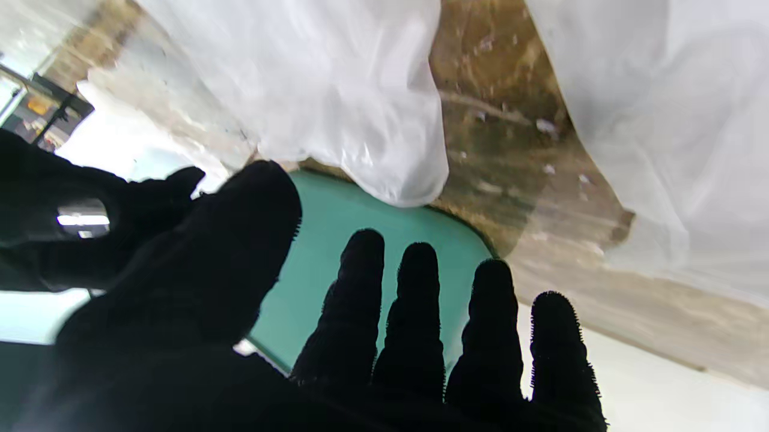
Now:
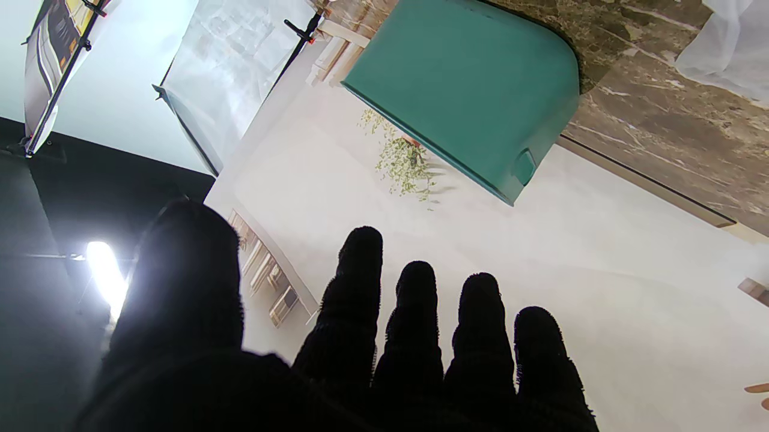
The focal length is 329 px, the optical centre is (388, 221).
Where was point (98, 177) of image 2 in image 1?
out of view
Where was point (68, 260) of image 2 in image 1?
out of view
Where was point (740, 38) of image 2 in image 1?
[691, 240]
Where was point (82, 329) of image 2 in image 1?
out of view
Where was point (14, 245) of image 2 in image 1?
out of view
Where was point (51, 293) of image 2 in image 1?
out of view
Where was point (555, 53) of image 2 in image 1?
[454, 240]
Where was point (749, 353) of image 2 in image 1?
out of view
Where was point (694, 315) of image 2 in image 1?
out of view
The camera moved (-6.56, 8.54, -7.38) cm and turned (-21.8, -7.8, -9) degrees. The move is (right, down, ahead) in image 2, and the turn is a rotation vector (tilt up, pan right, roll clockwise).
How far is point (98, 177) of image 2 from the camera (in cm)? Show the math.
Same point in image 1: out of view, so can't triangulate
Depth by eye ≈ 297.9 cm
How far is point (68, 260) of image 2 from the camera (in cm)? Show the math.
Same point in image 1: out of view, so can't triangulate
Depth by eye ≈ 258.0 cm
